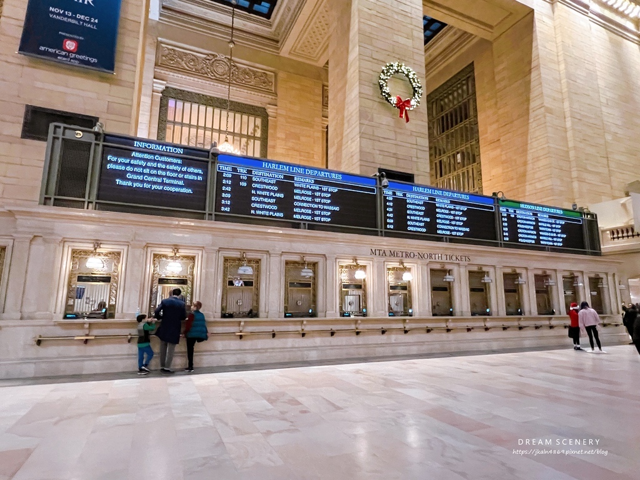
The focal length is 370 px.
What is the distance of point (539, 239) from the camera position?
1308 centimetres

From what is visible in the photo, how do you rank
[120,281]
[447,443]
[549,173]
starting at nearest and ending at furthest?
[447,443] < [120,281] < [549,173]

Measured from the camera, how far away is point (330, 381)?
6.55 meters

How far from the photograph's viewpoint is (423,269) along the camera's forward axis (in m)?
10.8

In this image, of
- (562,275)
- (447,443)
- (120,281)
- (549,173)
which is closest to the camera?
(447,443)

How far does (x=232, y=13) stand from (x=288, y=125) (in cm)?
641

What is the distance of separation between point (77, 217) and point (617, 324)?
57.4 feet

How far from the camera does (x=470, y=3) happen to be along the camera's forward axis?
1838cm

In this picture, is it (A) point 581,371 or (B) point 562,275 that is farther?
(B) point 562,275

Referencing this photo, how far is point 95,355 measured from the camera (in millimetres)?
7305

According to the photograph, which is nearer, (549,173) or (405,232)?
(405,232)

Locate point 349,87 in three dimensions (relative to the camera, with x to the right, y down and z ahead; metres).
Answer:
(1.11, -5.86, 14.25)

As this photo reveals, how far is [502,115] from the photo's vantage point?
64.5 ft

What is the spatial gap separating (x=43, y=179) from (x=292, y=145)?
45.1 feet

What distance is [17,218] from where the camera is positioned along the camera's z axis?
23.3ft

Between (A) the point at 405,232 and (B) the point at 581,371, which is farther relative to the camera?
(A) the point at 405,232

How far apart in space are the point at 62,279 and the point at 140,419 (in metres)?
4.49

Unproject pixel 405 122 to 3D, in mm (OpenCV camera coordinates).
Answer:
(3242, -4454, 14133)

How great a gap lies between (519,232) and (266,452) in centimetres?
1201

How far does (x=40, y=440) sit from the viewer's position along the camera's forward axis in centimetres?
369

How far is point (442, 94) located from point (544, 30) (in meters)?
6.80

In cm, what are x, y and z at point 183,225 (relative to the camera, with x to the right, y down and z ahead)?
(-299, -31, 813)

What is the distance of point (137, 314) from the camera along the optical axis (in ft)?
25.3
